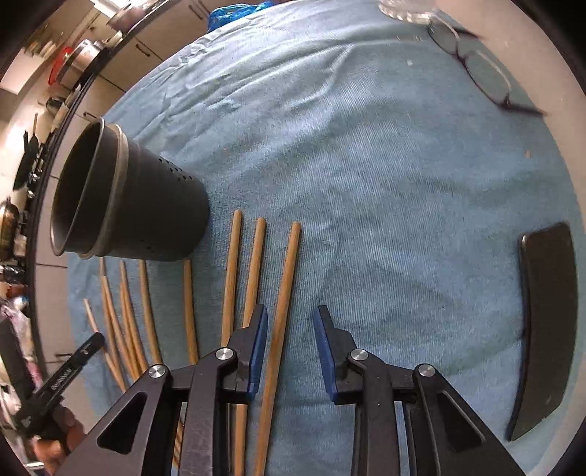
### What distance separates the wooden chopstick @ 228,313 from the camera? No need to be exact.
Roughly 0.14m from the viewpoint.

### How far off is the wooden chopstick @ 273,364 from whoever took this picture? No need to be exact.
Roughly 0.13m from the viewpoint.

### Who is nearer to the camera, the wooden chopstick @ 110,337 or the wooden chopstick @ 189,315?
The wooden chopstick @ 189,315 sits closer.

